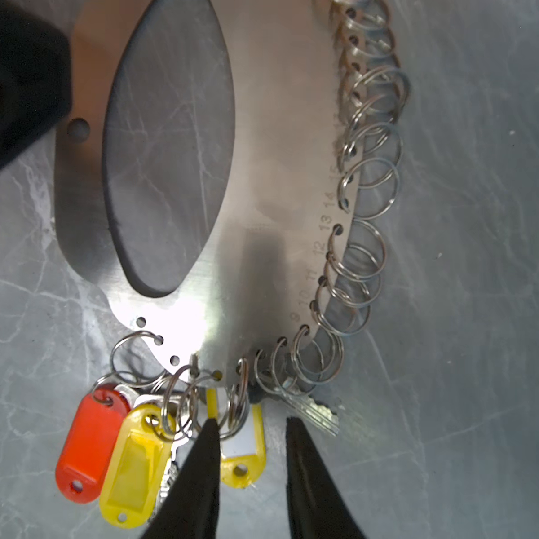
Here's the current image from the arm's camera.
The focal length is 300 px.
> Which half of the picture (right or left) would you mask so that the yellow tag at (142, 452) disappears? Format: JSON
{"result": "left"}
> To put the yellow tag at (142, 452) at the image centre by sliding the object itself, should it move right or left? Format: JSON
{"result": "right"}
